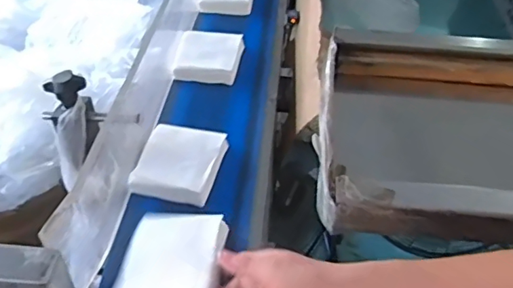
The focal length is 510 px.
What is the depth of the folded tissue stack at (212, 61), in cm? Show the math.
Opposite edges: (175, 57), (241, 57)
Actual span: about 10.4 cm
Apparent span = 241 - 175 = 66 px
Depth = focal length * actual span / apparent span = 510 * 10.4 / 66 = 80.4 cm
